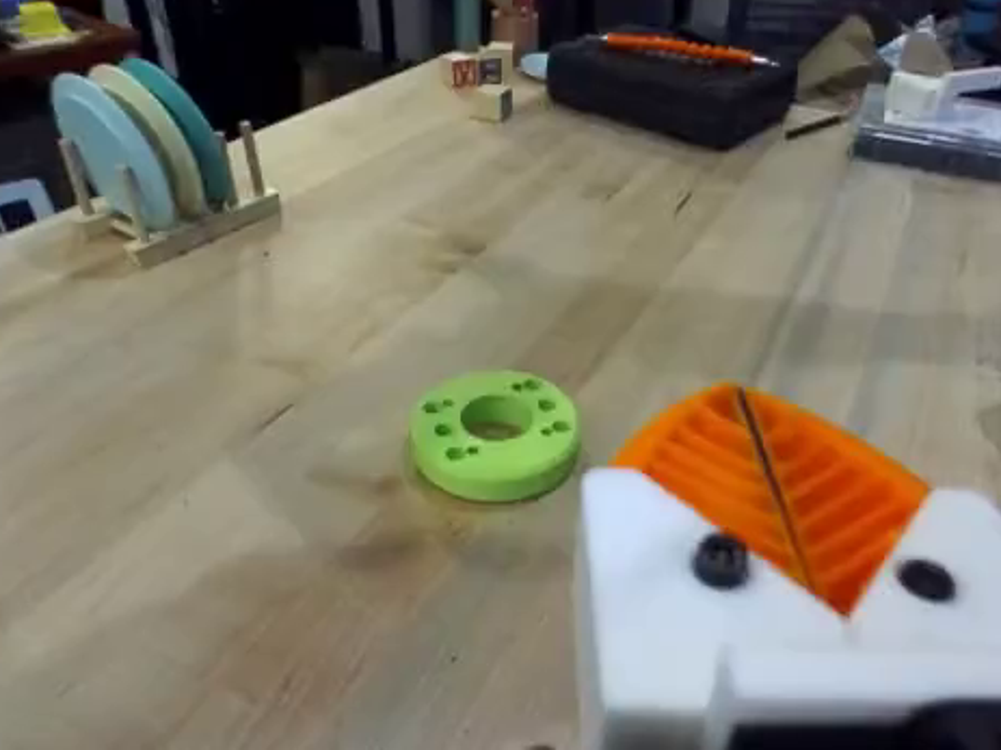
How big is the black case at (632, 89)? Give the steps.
Actual size ≈ 25.8 cm
Edge pixels: (548, 77), (783, 112)
Size in pixels = √((783 − 548)² + (112 − 77)²) = 238 px
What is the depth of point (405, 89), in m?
0.91
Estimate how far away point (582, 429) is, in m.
0.44
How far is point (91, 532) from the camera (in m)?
0.36
